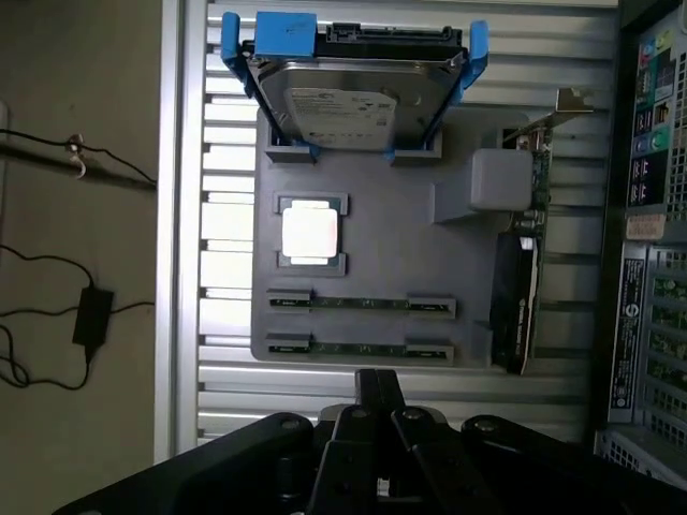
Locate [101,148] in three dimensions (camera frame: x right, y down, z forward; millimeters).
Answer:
(-687, -325, 1192)

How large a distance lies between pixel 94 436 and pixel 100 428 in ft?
0.095

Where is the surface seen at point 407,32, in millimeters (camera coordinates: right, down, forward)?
(29, -102, 187)

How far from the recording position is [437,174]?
33.6 centimetres

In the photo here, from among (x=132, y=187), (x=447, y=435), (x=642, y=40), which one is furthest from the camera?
(x=132, y=187)

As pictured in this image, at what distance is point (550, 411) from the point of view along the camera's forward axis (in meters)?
0.349

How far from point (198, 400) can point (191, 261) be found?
0.388 feet

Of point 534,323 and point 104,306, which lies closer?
point 534,323

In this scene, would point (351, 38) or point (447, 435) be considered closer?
point (447, 435)

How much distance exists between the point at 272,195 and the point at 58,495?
4.651ft

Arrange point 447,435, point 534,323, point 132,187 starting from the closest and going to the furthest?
point 447,435 → point 534,323 → point 132,187

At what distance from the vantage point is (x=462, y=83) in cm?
20.4

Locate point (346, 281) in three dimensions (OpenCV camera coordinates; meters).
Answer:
(0.003, 0.015, 0.340)

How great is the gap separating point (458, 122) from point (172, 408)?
335 mm

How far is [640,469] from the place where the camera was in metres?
0.299

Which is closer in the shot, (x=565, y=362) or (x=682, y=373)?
(x=682, y=373)

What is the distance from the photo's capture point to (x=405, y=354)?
1.112 feet

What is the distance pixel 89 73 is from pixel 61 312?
69.1 cm

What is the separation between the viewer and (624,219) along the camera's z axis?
321 mm

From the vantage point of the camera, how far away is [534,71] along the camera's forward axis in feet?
1.107

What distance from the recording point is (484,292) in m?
0.337

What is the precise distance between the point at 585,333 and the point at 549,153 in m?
0.172

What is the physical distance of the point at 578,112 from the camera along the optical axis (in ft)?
0.709
